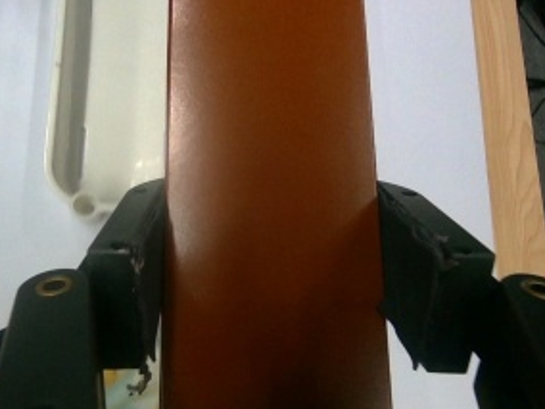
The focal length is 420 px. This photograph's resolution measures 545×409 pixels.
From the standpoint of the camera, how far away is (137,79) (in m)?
0.281

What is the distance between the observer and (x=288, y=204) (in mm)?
89

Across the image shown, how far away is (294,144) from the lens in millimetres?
92

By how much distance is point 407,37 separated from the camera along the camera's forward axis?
371 millimetres

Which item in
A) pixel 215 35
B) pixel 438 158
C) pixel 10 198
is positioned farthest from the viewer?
pixel 438 158

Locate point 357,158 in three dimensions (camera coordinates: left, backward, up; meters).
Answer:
(-0.018, -0.093, 0.010)

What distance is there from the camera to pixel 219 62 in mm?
92

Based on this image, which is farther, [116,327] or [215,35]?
[215,35]

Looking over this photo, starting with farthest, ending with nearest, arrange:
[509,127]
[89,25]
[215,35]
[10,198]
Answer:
[509,127] → [89,25] → [10,198] → [215,35]

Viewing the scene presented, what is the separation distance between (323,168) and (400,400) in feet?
0.940

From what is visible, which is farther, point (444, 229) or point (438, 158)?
point (438, 158)

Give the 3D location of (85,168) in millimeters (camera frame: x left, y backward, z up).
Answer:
(122, -260, 24)

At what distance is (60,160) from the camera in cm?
23.4

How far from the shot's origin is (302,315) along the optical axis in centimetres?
8.6

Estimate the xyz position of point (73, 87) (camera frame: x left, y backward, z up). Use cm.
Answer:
(13.0, -25.9, 7.7)

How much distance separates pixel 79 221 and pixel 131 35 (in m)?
0.136

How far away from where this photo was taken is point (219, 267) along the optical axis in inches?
3.35

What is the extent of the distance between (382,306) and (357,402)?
0.019 m

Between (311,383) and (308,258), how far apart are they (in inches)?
0.96

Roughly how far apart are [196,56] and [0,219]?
0.712 feet

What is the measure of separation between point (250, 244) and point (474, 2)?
44.4 centimetres

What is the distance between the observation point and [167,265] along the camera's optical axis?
8.4 cm

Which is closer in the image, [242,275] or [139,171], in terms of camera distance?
[242,275]
